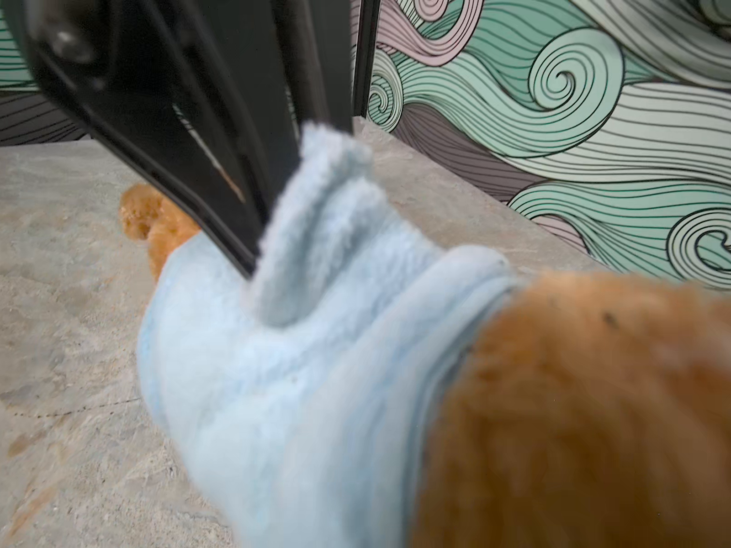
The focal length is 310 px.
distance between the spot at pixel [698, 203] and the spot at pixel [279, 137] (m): 0.566
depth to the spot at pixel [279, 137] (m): 0.051
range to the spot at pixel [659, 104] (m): 0.382
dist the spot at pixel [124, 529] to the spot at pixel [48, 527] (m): 0.038
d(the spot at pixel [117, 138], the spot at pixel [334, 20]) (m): 0.052
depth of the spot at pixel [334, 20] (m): 0.056
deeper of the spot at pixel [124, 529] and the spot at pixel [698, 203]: spot at pixel [698, 203]
